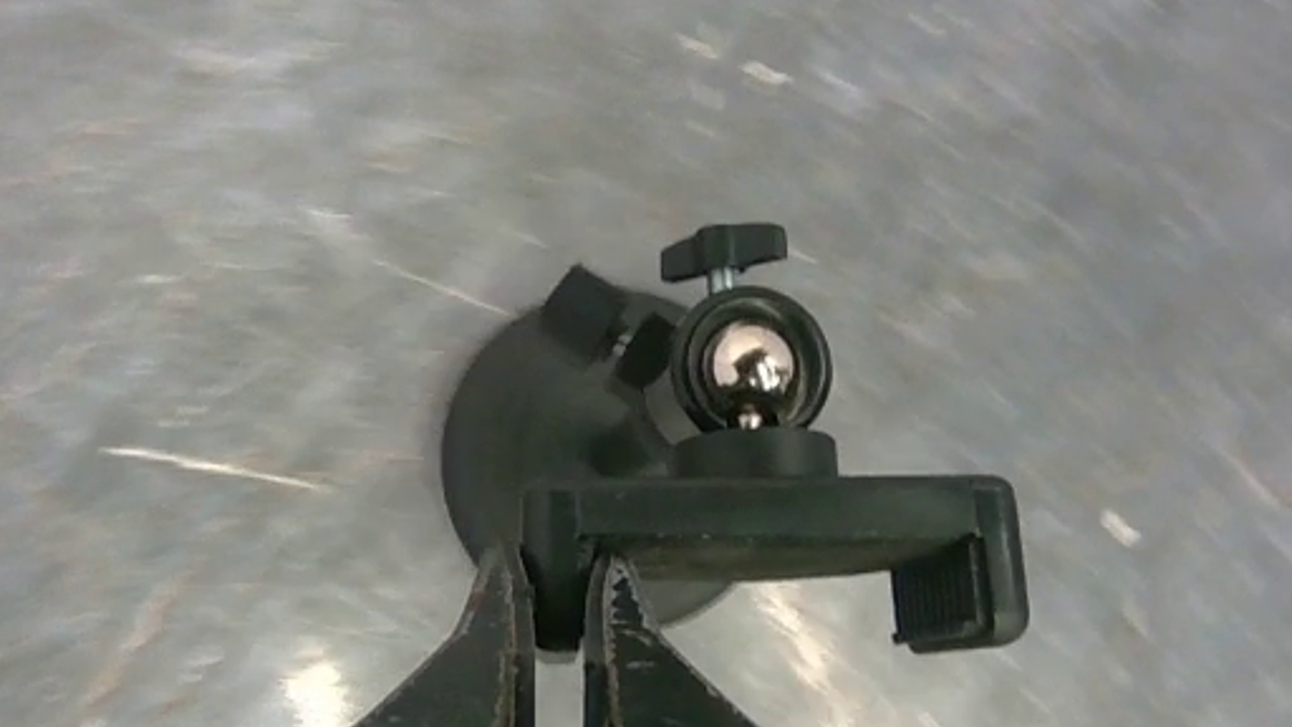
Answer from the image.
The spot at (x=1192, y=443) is 0 mm above the floor.
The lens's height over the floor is 328 mm.
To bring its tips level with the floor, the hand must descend 179 mm.
